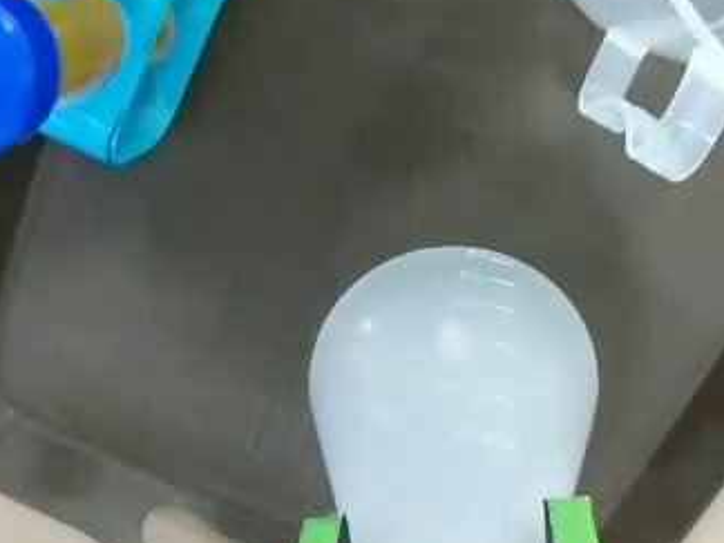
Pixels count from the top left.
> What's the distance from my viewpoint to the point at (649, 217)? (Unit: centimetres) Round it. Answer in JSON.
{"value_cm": 26}
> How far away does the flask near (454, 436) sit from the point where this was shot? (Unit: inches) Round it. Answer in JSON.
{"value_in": 6}
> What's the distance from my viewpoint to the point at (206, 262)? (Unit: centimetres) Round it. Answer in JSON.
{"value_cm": 28}
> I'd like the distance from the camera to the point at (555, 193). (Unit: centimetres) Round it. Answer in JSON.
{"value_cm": 26}
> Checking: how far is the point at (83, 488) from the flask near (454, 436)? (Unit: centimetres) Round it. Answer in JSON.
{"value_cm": 19}
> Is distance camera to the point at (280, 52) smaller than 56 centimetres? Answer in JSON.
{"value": true}
